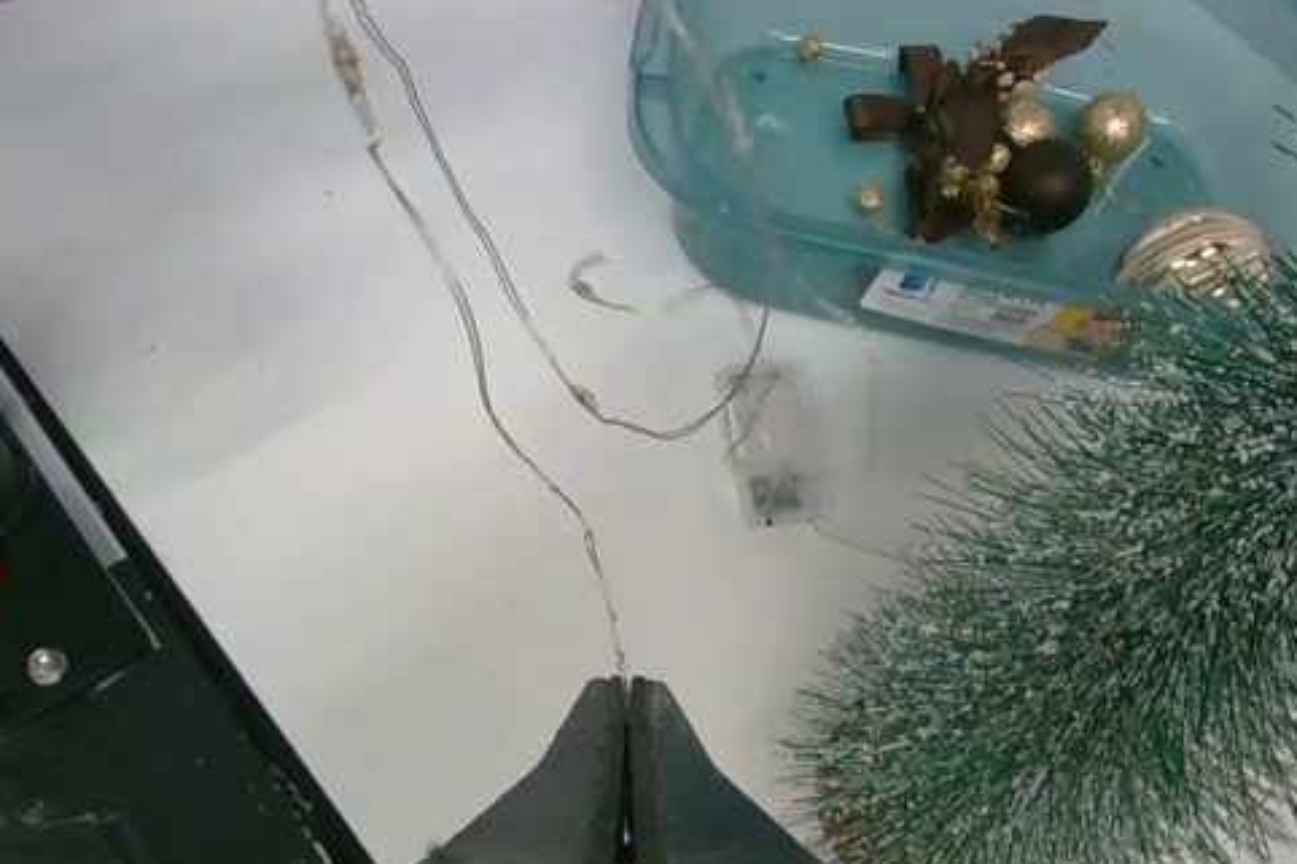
In terms of the image's left and right, which way does the tub @ (x=760, y=95) go to reach the dark bauble? Right
Looking at the gripper camera image, is the dark bauble narrower than 3.5 centimeters? Return a boolean. False
Could you work out how the brown star-shaped ornament @ (x=935, y=109) must move to reach the dark bauble @ (x=1045, y=181), in terms of the camera's left/right, up/down and forward/back? I need it in cm. Right: 4.9 centimeters, then down: 4.8 centimeters, then back: 2.6 centimeters
